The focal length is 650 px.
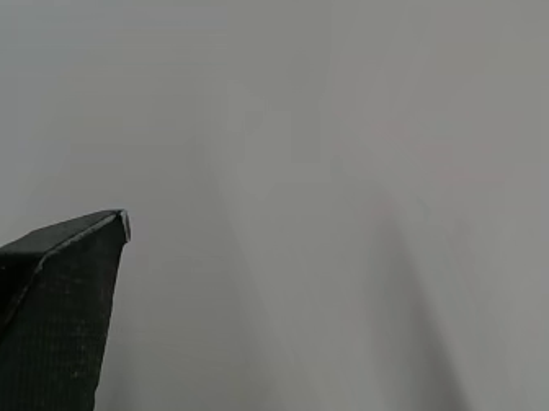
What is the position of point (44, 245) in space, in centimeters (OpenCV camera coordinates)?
(-2.8, 0.5, 8.0)

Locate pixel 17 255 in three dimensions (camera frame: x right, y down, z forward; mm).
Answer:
(-29, 6, 76)

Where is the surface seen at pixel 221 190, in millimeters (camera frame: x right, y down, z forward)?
(-15, -5, 186)

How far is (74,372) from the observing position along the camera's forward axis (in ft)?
0.27

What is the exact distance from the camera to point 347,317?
160 millimetres

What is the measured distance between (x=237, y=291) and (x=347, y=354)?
32 mm

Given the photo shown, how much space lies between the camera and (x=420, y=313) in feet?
0.52

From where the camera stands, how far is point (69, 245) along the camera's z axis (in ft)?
0.27

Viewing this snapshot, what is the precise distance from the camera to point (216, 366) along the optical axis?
15.5 cm

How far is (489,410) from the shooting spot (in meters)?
0.14

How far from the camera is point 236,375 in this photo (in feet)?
0.50

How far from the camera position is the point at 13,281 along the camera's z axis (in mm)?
72

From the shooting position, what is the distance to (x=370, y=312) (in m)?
0.16
